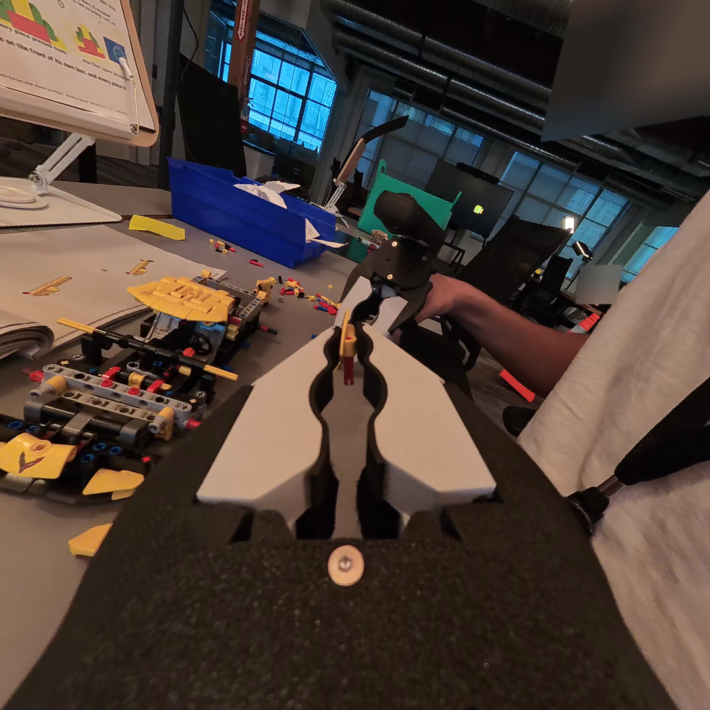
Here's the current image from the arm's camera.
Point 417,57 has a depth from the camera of four thousand eight hundred sixty-seven millimetres.
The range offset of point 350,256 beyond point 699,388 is seven hundred nine millimetres.
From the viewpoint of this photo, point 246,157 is four thousand eight hundred thirty-one millimetres away.
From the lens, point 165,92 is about six hundred sixty-seven millimetres away.
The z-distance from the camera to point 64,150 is four hundred twenty-eight millimetres.
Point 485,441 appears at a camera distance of seventy-seven millimetres.
